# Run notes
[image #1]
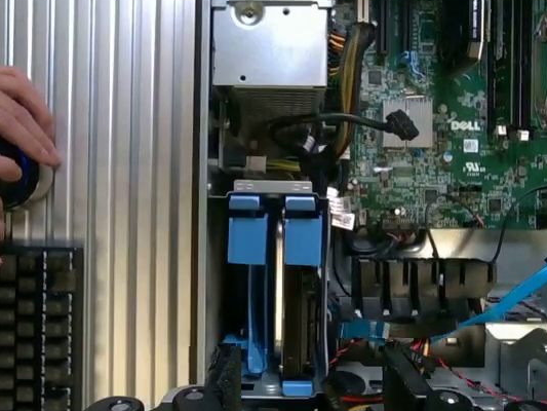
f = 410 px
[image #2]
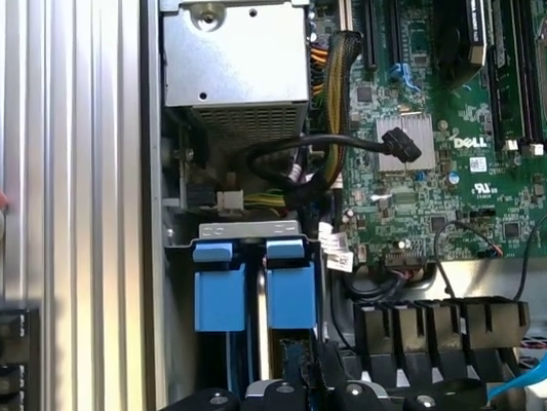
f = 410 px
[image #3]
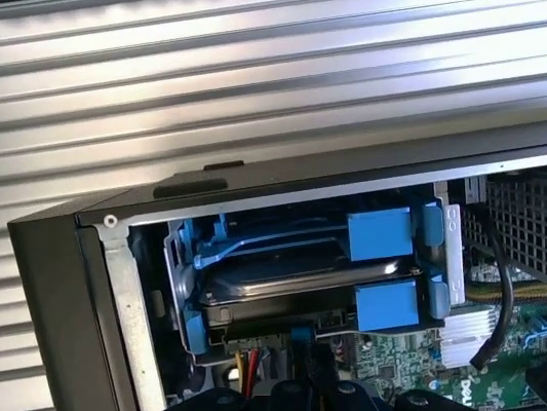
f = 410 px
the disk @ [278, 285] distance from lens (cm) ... 18
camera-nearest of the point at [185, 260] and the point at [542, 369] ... point at [185, 260]
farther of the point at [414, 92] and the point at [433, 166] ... point at [414, 92]
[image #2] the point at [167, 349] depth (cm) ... 17
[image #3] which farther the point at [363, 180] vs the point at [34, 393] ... point at [34, 393]
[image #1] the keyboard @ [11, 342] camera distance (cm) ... 36
